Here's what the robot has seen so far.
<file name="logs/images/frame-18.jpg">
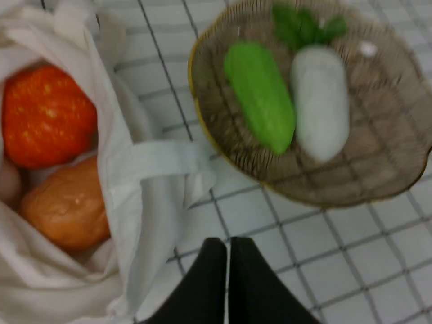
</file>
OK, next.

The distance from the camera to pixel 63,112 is 11.8 inches.
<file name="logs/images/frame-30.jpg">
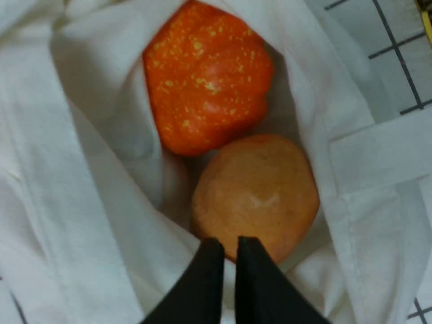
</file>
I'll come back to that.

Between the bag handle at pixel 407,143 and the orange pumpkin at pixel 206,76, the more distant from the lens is the orange pumpkin.
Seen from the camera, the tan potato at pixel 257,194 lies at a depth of 7.2 inches.
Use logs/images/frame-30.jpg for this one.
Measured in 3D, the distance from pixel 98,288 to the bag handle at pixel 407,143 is 5.2 inches.
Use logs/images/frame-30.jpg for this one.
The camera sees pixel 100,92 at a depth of 7.6 inches.
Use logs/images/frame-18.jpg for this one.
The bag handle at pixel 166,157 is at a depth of 10.5 inches.
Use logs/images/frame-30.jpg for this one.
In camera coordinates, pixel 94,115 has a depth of 7.8 inches.
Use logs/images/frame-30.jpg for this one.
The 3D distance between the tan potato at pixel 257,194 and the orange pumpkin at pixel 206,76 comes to 2.5 inches.
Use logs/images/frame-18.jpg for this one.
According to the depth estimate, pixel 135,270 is 9.6 inches from the camera.
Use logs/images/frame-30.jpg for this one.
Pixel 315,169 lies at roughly 7.3 inches from the camera.
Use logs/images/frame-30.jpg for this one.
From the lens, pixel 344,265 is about 6.8 inches away.
